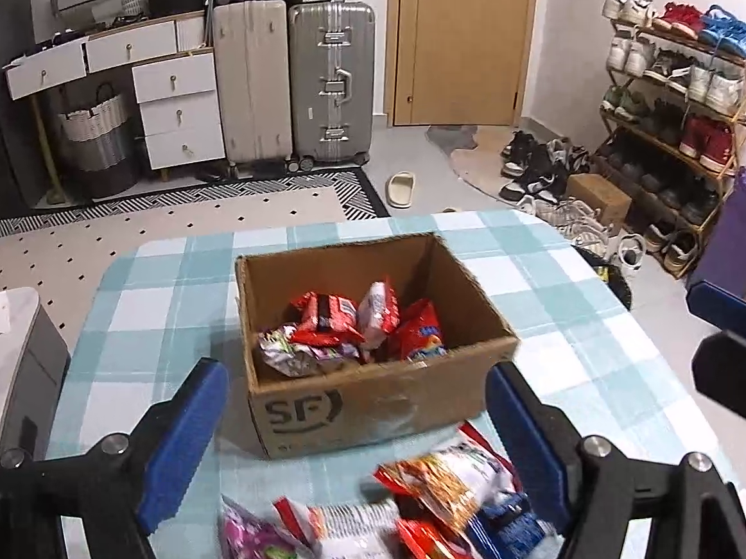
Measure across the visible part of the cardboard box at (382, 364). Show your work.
Real size ≈ 20.7 cm
Edges: (366, 241), (392, 438)
Size in the image = √((392 − 366)² + (438 − 241)²) = 199 px
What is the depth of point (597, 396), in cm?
39.7
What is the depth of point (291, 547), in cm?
25.1
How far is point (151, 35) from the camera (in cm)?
126.4
